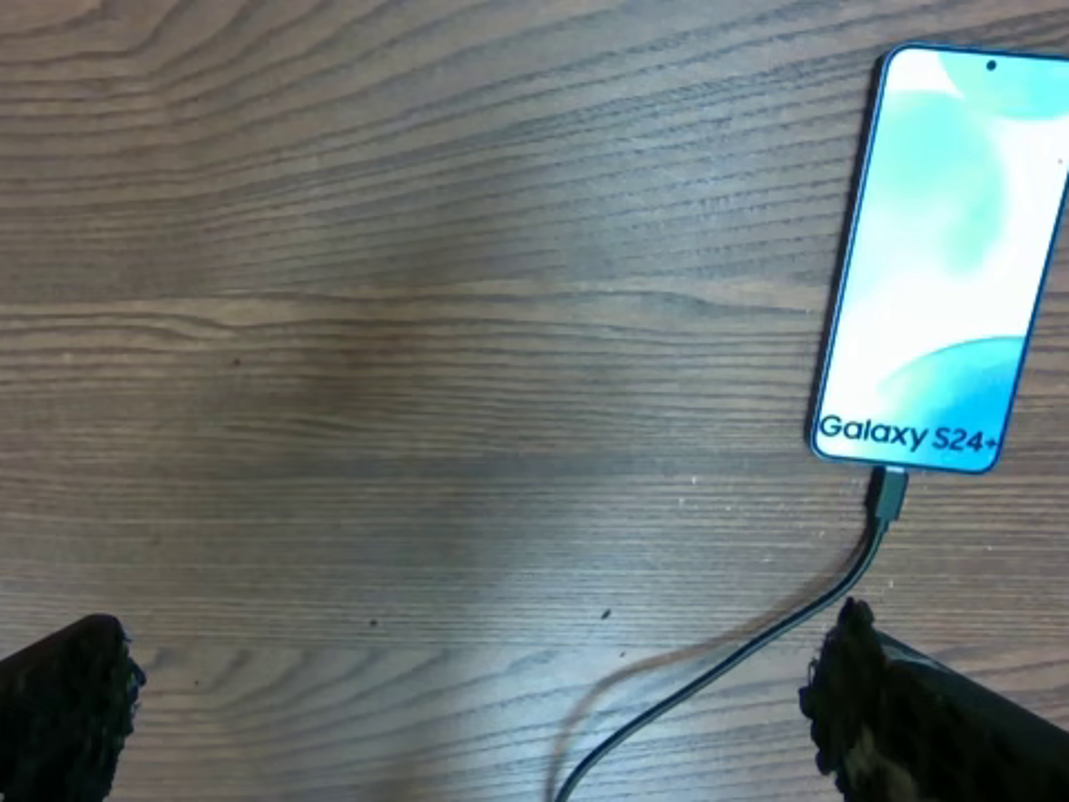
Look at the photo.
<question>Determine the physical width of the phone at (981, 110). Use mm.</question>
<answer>Around 76 mm across.</answer>
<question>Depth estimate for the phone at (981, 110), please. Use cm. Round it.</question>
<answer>About 26 cm from the camera.</answer>
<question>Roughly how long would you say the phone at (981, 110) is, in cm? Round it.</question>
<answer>My estimate is 16 cm.</answer>
